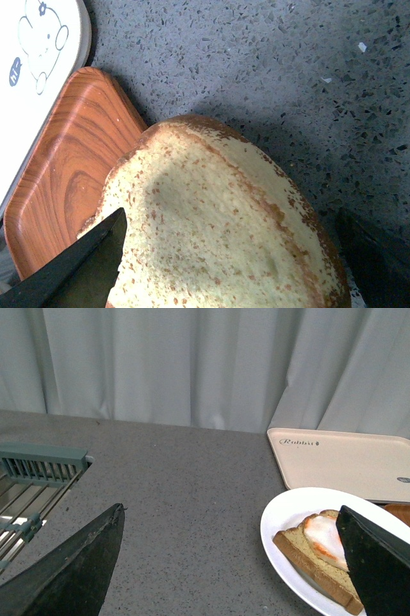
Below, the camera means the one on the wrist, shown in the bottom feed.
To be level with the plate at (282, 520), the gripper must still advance 8.4 in.
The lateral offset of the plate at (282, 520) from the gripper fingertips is 4.2 in right.
